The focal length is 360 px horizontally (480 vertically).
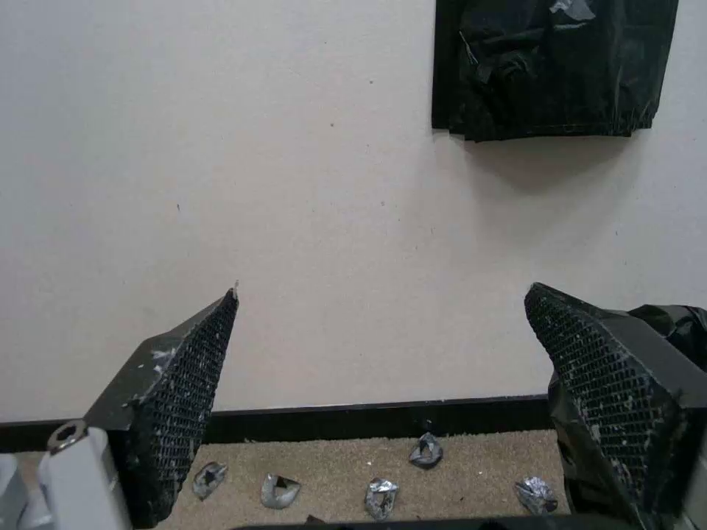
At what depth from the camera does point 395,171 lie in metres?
0.556

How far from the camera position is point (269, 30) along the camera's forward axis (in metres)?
0.514

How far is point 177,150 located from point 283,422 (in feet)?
1.314

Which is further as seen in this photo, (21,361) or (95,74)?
(21,361)

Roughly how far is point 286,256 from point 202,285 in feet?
0.509

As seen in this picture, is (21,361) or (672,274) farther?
(21,361)

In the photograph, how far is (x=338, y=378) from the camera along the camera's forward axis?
652 millimetres

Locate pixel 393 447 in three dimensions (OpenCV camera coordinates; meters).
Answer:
(0.075, 0.242, 0.648)

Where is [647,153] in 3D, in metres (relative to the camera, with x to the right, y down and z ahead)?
(0.439, -0.129, 0.528)

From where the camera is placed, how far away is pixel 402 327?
2.036 ft

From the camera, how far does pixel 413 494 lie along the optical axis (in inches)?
22.39

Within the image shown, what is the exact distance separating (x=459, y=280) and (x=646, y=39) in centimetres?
33.9

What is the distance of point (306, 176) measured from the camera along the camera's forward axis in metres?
0.564

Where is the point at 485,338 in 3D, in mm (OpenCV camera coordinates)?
(230, 91, 618)

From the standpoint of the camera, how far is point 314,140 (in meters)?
0.550

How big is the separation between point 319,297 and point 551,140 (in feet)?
1.327

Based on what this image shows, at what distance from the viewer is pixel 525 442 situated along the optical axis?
628 mm

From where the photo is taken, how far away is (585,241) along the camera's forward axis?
0.565 m

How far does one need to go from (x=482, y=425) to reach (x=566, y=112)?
414 millimetres

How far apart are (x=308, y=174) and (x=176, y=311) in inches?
11.88
